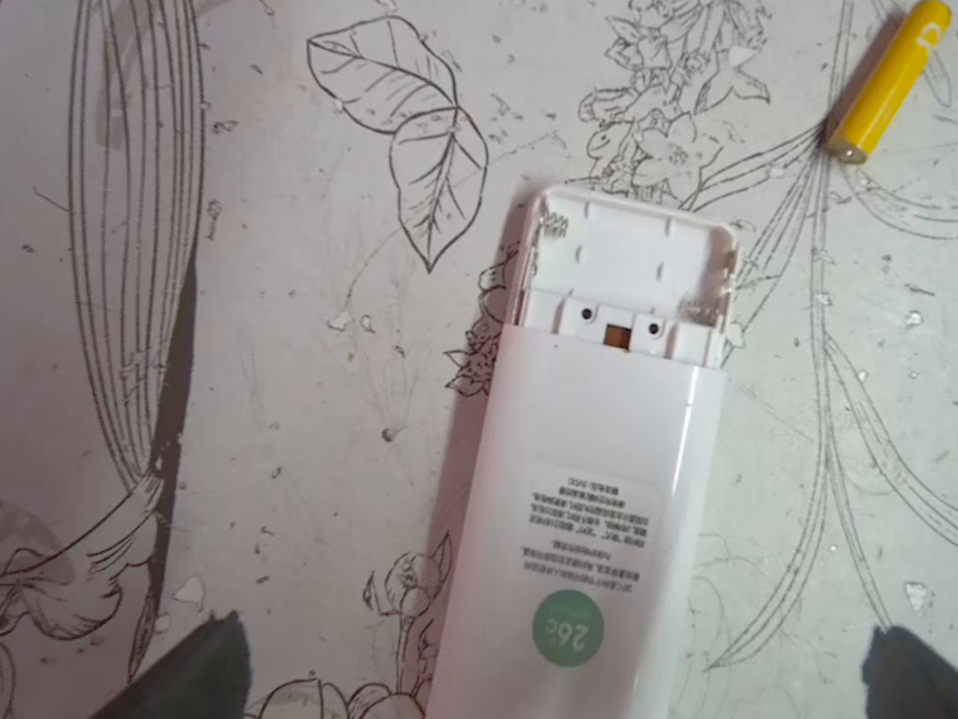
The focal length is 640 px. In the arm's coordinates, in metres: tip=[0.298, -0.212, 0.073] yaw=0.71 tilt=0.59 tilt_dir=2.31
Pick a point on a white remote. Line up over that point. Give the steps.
White remote: pixel (584, 494)
Spot straight below the gripper: (550, 574)
Gap right in the image ≈ 0.008 m
Gap up in the image ≈ 0.017 m
Image right, in the arm's axes = (cos(yaw), sin(yaw)) = (cos(0.71), sin(0.71)) = (0.758, 0.652)
Image up, in the arm's axes = (-sin(yaw), cos(yaw)) = (-0.652, 0.758)
Move = gap right × image right + gap up × image up = 0.008 × (0.758, 0.652) + 0.017 × (-0.652, 0.758) = (-0.005, 0.018) m
New position = tip + move = (0.298, -0.212) + (-0.005, 0.018) = (0.293, -0.194) m
Length of the move = √((-0.005)² + 0.018²) = 0.019 m
Already lined up (within 0.02 m)? 0.019 < 0.02, so yes
